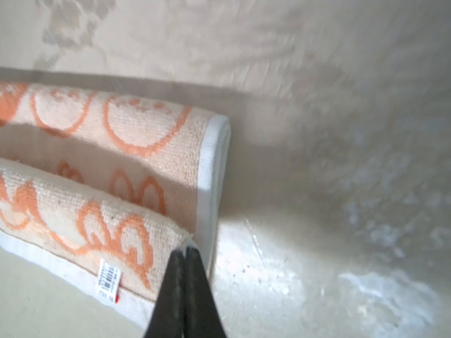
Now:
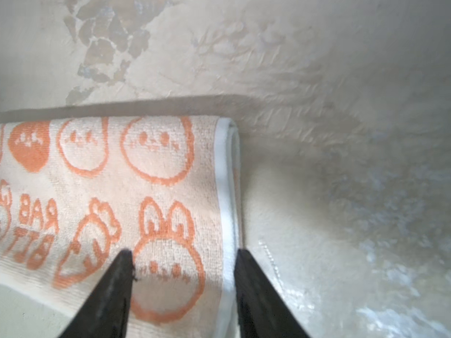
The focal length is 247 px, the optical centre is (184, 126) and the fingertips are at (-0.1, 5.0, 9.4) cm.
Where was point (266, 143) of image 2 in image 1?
[242, 103]
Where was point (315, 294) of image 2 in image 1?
[295, 261]
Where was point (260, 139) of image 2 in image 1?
[236, 100]
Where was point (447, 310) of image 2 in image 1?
[432, 269]
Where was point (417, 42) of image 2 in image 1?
out of view
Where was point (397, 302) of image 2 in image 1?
[380, 265]
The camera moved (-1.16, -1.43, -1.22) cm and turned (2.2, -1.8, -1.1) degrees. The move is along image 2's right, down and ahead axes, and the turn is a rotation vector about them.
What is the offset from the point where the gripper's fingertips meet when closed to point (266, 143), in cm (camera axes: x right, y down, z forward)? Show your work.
Match in image 1: (242, 103)
Lens distortion: small, but non-square pixels can throw off triangulation
Depth ≈ 13.6 cm
Right of the camera = (x − centre x) × depth ÷ focal length = (266 − 184) × 13.6 ÷ 247 = 4.5 cm
Down from the camera = (y − centre y) × depth ÷ focal length = (143 − 126) × 13.6 ÷ 247 = 0.9 cm
Offset = (right, down, depth) − fingertips = (4.5, 0.9, 13.6) − (-0.1, 5.0, 9.4) = (4.6, -4.1, 4.2) cm
Between the fingers? no
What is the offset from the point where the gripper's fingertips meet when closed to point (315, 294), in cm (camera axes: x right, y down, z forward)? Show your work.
Match in image 1: (295, 261)
Lens distortion: small, but non-square pixels can throw off triangulation
Depth ≈ 12.6 cm
Right of the camera ≈ 6.7 cm
Down from the camera ≈ 8.0 cm
Offset = (right, down, depth) − fingertips = (6.7, 8.0, 12.6) − (-0.1, 5.0, 9.4) = (6.8, 3.0, 3.2) cm
Between the fingers? no
